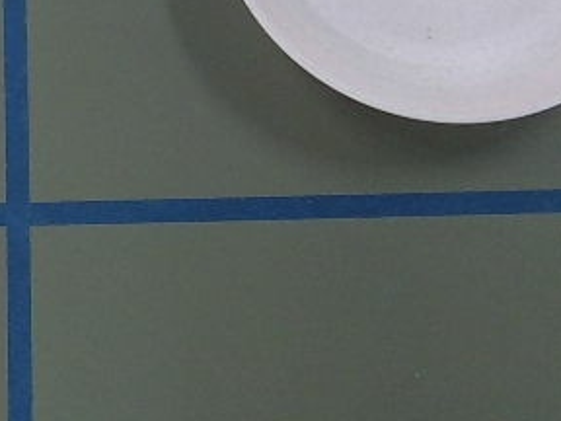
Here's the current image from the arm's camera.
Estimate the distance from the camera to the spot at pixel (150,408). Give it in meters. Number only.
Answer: 0.373
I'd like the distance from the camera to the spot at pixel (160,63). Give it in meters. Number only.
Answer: 0.372
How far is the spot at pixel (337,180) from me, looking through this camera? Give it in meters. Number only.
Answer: 0.380
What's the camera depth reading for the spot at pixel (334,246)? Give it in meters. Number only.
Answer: 0.380
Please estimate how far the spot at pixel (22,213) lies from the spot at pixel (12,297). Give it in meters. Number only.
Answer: 0.035
